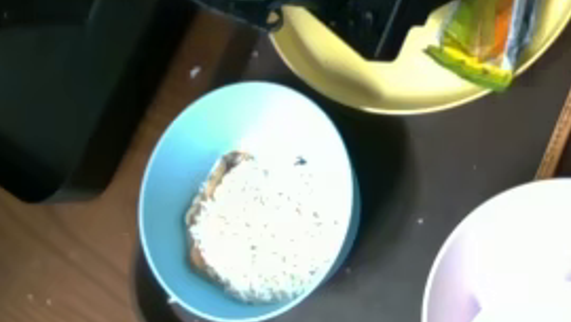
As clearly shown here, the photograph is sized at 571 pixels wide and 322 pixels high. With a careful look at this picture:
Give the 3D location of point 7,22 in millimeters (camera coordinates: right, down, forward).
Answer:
(-83, -42, 206)

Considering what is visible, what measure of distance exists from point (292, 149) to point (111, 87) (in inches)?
4.63

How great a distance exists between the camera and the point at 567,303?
0.237m

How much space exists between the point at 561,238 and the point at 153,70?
256 mm

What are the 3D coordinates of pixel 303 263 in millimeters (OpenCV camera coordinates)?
(10, 52, 356)

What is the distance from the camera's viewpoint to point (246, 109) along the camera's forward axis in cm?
37.4

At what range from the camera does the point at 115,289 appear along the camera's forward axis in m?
0.423

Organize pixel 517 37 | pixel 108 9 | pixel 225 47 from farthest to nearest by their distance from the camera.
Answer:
pixel 108 9 > pixel 225 47 > pixel 517 37

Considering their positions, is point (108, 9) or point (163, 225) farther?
point (108, 9)

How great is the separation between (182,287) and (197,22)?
169 mm

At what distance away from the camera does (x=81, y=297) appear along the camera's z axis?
17.02 inches

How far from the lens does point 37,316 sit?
1.457ft

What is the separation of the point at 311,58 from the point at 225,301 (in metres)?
0.140

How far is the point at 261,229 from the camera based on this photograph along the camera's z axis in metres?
0.370

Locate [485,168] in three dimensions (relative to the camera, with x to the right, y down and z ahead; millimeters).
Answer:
(100, 3, 339)

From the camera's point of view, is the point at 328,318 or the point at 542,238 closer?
the point at 542,238

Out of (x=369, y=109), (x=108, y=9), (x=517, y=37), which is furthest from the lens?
(x=108, y=9)

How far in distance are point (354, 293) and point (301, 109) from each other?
3.88 inches

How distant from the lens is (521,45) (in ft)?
1.085

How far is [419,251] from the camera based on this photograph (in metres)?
0.346

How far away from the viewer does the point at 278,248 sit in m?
0.363

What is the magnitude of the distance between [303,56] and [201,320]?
15.8cm
